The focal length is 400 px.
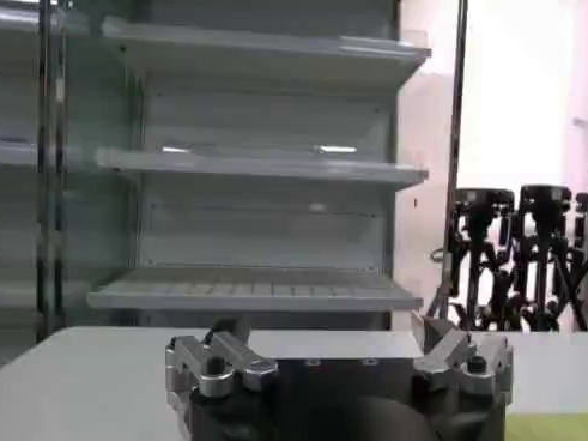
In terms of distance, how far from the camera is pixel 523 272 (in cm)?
126.0

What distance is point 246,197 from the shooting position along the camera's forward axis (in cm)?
140.4

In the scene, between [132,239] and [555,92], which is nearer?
[132,239]

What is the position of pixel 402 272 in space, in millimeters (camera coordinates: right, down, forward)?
(410, 196, 1465)

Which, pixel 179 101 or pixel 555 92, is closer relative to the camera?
pixel 179 101

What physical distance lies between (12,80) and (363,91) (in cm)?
119.0

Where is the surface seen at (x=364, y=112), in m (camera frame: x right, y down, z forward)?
(0.262, -0.399, 1.454)

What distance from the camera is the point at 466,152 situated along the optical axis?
5.454 feet

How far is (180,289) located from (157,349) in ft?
1.935

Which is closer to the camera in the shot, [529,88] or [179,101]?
[179,101]

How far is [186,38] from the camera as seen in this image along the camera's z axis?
106.0 centimetres

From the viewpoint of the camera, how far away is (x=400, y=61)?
3.723ft

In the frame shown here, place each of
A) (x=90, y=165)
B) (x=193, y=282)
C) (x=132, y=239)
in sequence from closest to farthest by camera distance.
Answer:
1. (x=90, y=165)
2. (x=193, y=282)
3. (x=132, y=239)

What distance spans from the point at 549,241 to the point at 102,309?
1.433 metres

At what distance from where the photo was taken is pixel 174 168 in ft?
3.390

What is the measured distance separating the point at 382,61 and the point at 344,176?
1.205 ft

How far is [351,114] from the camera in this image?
145.0 centimetres

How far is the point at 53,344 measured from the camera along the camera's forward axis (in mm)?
539

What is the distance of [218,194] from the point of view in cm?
139.7

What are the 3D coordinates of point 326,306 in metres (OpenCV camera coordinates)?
(0.090, 0.235, 1.082)

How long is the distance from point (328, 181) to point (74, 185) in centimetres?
79.8

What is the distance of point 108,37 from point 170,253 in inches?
26.97

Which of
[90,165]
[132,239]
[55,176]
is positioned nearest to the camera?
[55,176]
